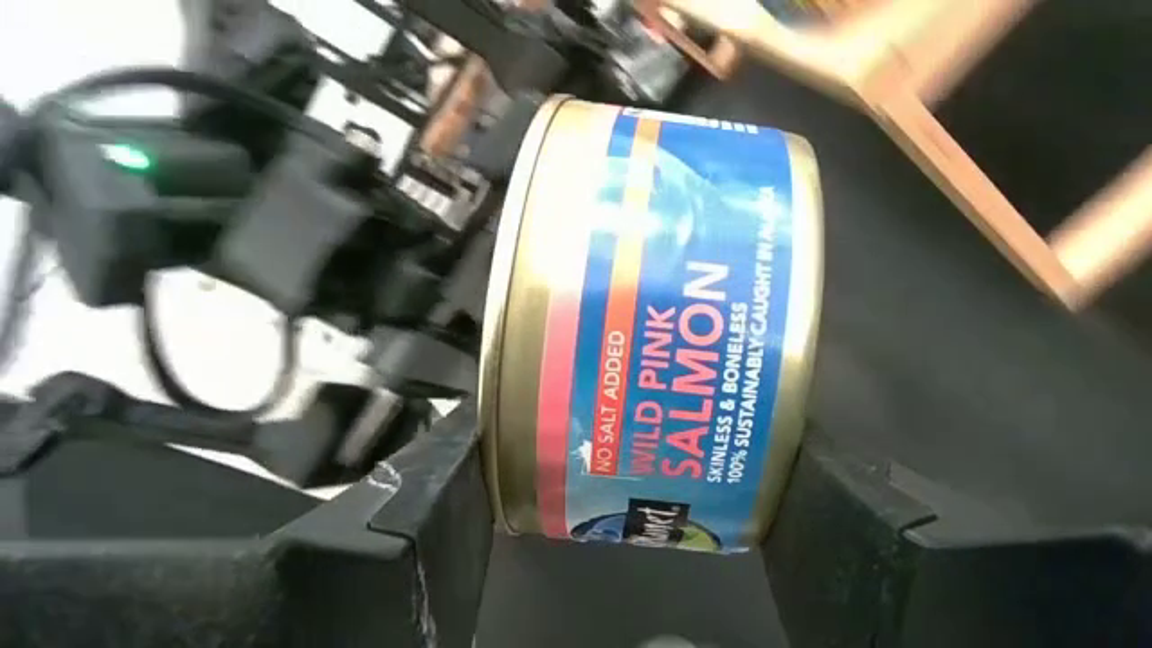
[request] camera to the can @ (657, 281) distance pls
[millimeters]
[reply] 76 millimeters, roughly.
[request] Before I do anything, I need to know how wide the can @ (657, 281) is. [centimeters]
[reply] About 4.4 centimeters, judging by the image.
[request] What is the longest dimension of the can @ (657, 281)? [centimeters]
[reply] About 6.7 centimeters.
